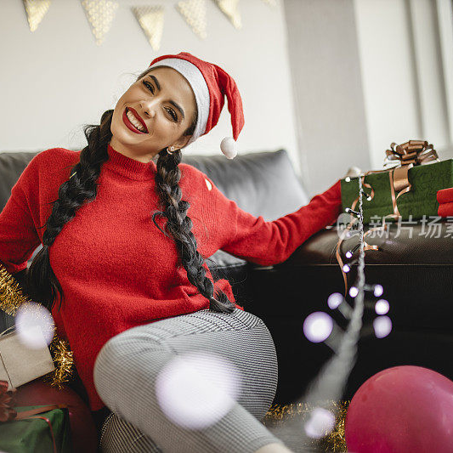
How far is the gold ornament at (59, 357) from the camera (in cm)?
106.2
